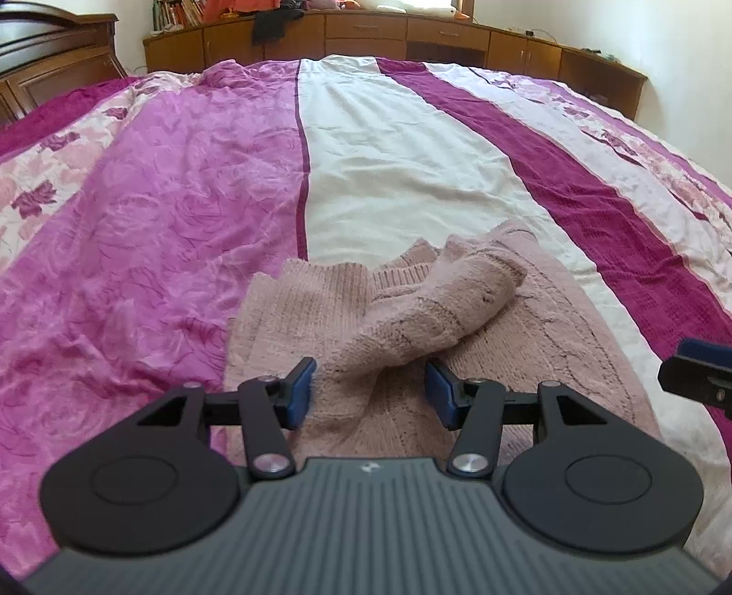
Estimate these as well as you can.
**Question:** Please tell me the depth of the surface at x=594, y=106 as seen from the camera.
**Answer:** 38.0 in.

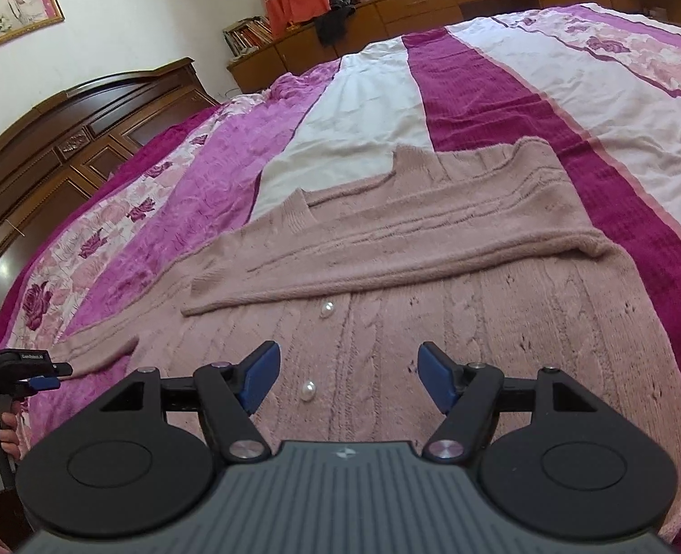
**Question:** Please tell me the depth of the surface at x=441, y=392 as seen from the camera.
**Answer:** 3.9 in.

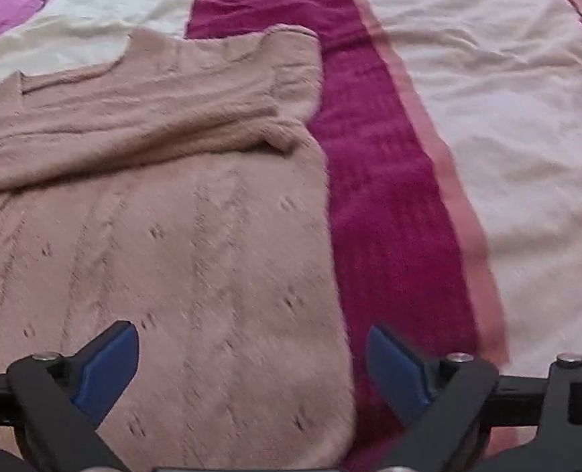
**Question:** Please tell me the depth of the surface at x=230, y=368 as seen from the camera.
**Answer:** 7.6 in.

